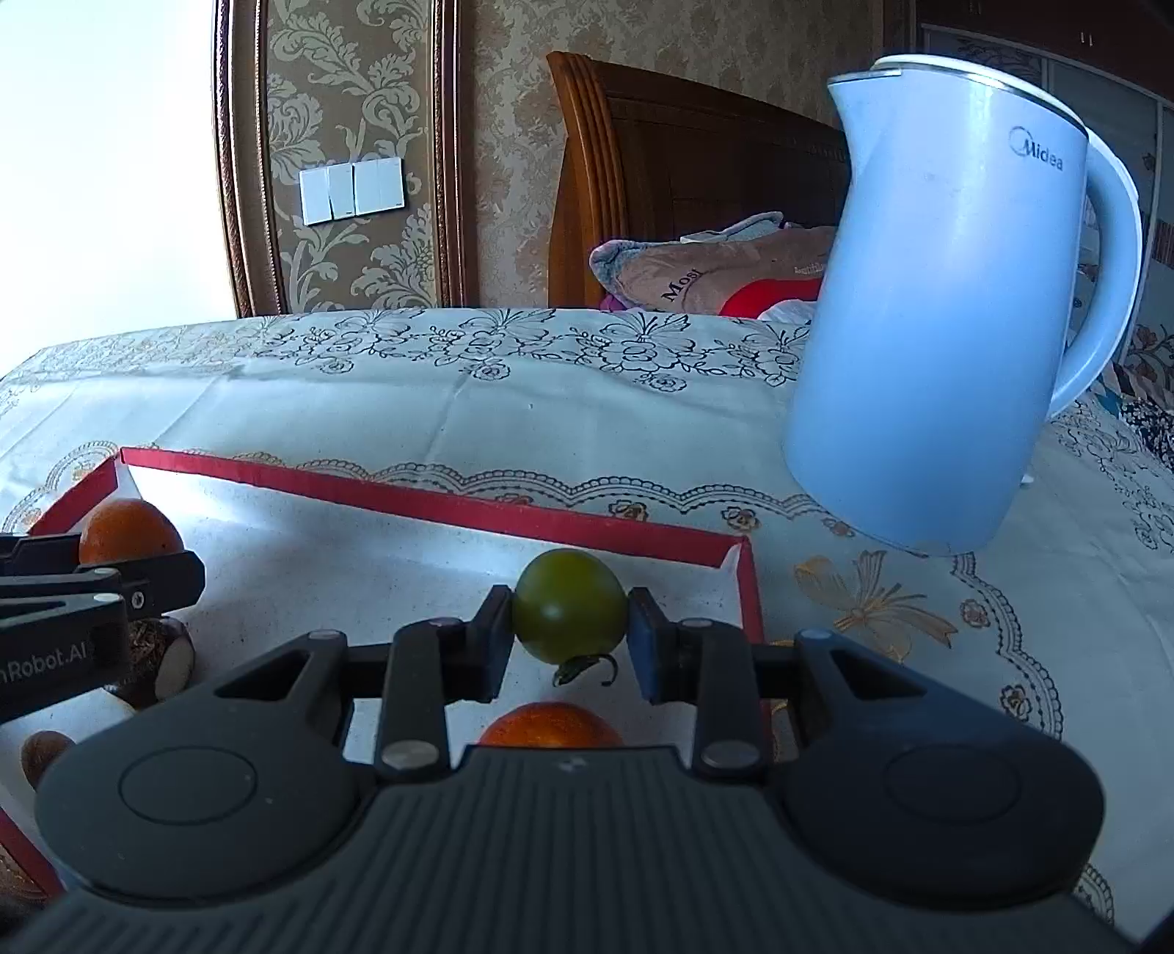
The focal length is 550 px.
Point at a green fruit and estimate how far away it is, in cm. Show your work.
Position in the image: (569, 601)
Endpoints: (538, 556), (597, 661)
Size in the image = √((597 − 538)² + (661 − 556)²) = 120 px
True size ≈ 3.0 cm
Depth = focal length × true size / size in the image = 550 × 3.0 / 120 = 13.8 cm
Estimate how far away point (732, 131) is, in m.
1.206
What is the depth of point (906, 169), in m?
0.178
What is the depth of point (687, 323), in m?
0.469
